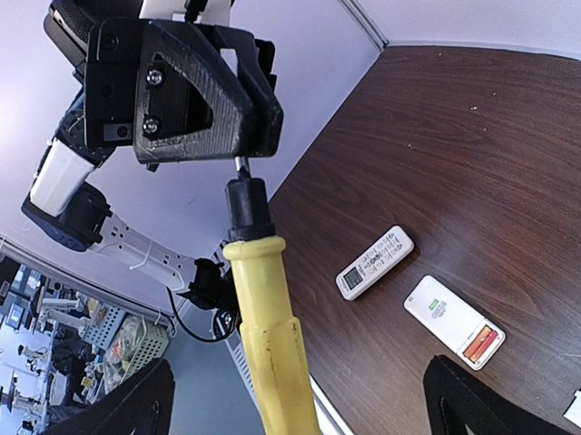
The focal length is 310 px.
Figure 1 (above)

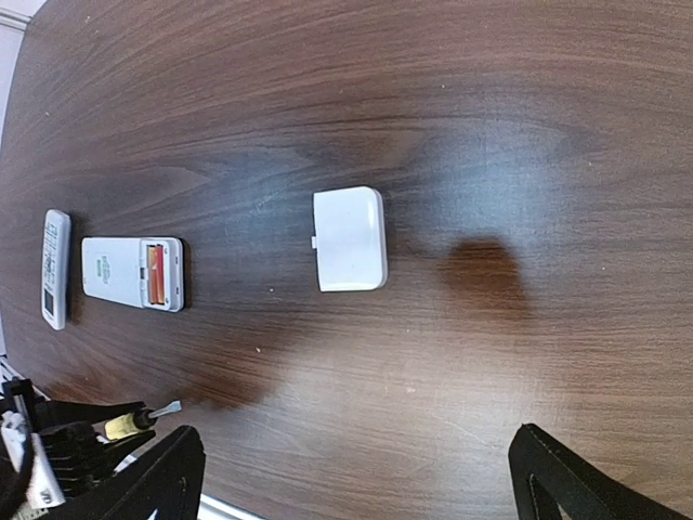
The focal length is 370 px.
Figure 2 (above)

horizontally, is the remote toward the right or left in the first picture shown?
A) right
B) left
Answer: A) right
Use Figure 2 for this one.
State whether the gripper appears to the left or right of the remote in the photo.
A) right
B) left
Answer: A) right
